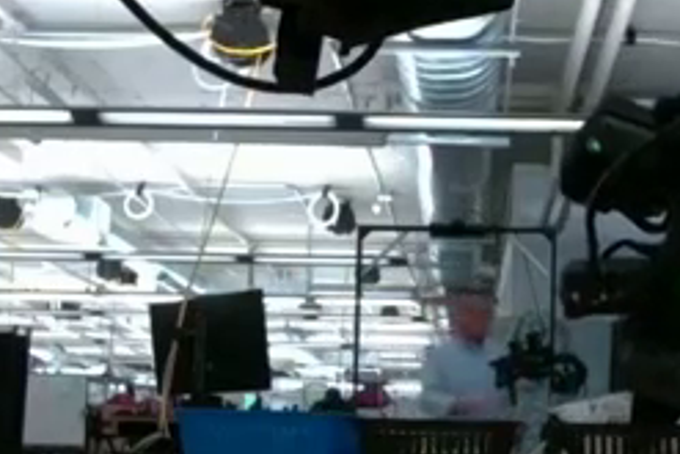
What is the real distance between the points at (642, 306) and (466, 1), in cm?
24.5
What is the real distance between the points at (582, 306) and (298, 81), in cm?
22.9
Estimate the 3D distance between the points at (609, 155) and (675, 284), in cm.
9.3
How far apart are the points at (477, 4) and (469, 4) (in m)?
0.004
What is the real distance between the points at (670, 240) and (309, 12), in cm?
27.2
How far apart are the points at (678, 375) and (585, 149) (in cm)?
16.8
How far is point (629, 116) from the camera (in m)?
0.589
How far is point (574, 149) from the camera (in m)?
0.587
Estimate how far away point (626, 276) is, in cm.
57.1
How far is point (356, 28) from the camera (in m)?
0.382
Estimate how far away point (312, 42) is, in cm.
44.0
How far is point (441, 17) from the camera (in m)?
0.390
